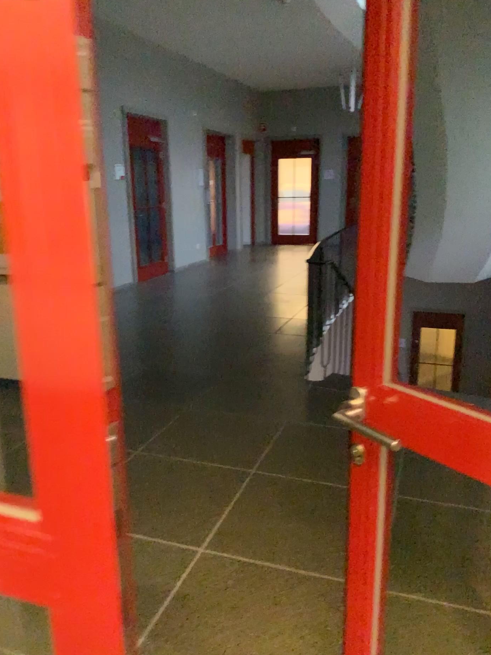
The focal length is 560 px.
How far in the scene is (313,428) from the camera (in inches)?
136

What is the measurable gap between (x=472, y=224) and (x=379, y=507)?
108cm

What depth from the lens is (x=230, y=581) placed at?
2108 millimetres

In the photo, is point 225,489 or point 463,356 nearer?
point 463,356

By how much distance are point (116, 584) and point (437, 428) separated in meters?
0.55

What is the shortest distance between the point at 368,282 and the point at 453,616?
4.94 feet

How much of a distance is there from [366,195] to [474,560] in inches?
72.0

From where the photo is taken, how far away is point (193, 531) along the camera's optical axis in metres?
2.40

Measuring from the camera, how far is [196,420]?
3.55 meters

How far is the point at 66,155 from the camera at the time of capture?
485 millimetres

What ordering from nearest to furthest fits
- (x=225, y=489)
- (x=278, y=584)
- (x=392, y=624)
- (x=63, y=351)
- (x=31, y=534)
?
1. (x=63, y=351)
2. (x=31, y=534)
3. (x=392, y=624)
4. (x=278, y=584)
5. (x=225, y=489)

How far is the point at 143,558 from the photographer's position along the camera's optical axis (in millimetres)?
2197

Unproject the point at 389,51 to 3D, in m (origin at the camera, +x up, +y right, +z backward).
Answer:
(0.44, 0.23, -0.90)

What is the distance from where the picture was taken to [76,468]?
549 millimetres

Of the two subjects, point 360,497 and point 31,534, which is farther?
point 360,497

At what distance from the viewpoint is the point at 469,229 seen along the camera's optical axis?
182cm

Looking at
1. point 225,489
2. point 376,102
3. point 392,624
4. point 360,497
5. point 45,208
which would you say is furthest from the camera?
point 225,489

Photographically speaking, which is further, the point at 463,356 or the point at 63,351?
the point at 463,356

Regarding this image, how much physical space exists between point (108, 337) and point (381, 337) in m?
0.61

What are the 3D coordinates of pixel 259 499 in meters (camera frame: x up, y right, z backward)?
(-0.81, 0.07, -2.65)

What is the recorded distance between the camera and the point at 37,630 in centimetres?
183

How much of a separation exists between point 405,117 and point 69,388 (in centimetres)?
73

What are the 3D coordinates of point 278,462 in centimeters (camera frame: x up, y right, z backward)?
(-72, 18, -302)
